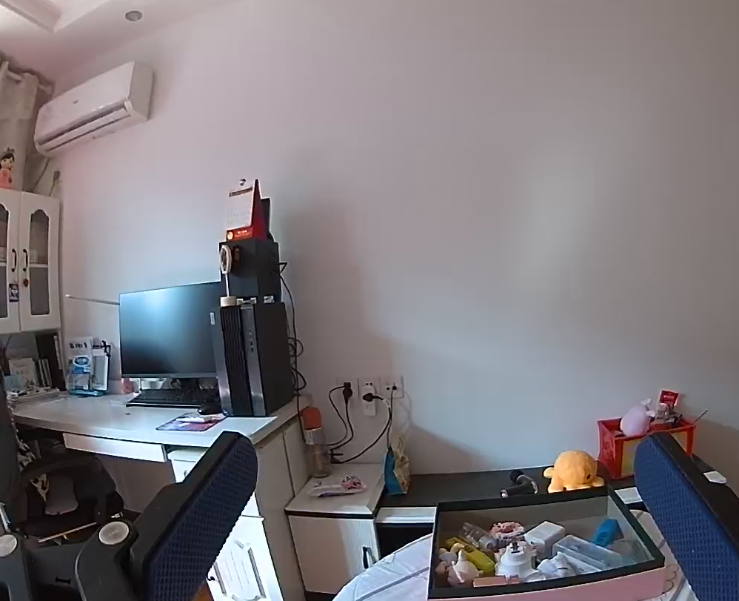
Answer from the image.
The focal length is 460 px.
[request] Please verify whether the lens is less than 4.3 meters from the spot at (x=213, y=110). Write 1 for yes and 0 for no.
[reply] 1
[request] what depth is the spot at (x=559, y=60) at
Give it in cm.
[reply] 154.2 centimeters
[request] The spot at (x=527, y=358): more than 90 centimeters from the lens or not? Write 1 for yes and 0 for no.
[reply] 1
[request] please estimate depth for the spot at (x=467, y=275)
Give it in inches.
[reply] 63.6 inches
